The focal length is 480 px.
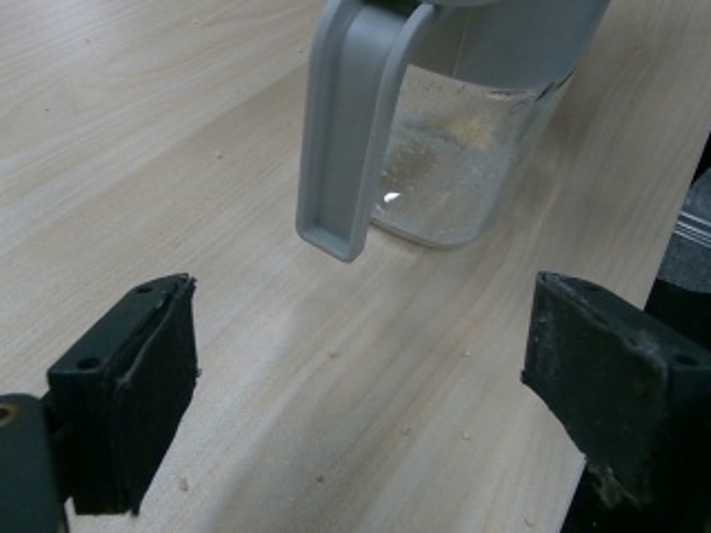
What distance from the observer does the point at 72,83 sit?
0.230m

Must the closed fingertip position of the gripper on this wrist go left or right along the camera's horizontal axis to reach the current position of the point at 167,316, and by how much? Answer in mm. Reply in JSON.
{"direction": "left", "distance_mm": 33}

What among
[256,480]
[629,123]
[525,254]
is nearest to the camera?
[256,480]

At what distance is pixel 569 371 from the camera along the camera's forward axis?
0.295 feet

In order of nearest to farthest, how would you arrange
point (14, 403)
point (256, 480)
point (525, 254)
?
point (14, 403), point (256, 480), point (525, 254)

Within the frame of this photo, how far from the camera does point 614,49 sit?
31.3 cm

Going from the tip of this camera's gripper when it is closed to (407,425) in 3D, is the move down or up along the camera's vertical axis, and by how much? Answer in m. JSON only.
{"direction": "down", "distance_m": 0.039}

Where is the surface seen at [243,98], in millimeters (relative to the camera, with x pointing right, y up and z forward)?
(-56, 83, 237)

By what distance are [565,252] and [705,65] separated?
0.216 m

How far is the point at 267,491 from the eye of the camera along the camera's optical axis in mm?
126

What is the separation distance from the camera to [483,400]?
0.494 ft

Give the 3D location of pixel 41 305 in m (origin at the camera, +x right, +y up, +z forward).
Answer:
(-0.104, -0.013, 0.152)

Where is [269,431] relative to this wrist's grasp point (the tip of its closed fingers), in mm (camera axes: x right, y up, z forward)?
(-27, -40, 22)

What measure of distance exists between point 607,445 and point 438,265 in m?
0.107

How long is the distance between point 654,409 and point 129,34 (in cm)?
30.0

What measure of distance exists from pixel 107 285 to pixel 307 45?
186mm

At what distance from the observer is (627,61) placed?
306mm

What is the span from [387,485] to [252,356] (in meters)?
0.055

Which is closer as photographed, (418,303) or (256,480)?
(256,480)

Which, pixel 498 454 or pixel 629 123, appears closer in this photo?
pixel 498 454

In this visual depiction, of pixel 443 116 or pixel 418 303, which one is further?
pixel 418 303

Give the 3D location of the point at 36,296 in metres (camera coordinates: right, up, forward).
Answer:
(-0.107, -0.010, 0.154)

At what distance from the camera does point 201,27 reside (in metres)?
0.278

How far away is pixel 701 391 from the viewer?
2.70 inches

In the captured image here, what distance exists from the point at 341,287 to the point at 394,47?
0.087 meters

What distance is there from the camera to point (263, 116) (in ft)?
0.754

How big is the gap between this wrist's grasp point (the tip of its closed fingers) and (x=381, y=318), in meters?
0.053
